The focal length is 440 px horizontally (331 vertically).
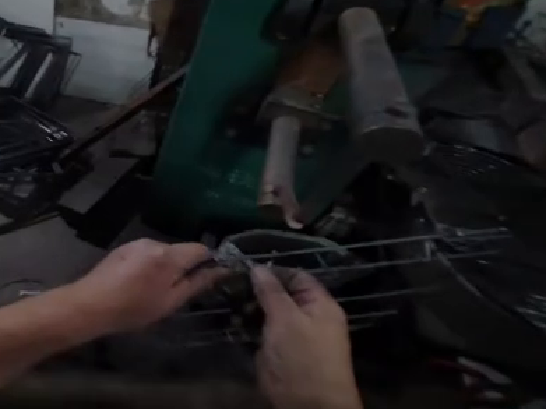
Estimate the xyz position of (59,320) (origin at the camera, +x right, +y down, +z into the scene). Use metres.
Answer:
(-0.137, 0.107, 0.288)

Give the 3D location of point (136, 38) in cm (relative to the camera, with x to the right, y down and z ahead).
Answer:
(-40.8, -72.6, 131.7)

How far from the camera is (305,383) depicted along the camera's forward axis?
0.32m

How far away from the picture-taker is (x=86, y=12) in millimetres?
1165

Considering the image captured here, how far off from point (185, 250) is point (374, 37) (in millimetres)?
325

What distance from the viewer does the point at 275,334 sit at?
0.33 metres

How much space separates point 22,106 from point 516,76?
1.19m

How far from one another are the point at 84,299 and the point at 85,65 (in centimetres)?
133.2

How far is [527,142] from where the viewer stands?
0.53 metres

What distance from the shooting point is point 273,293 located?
13.95 inches

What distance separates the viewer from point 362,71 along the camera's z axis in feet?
1.26

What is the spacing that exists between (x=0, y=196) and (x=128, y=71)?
716 millimetres

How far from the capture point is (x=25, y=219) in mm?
1059

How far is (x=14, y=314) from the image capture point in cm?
27.4

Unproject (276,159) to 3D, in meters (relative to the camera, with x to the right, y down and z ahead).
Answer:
(0.007, -0.079, 0.623)

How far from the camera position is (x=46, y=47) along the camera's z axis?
1149 mm
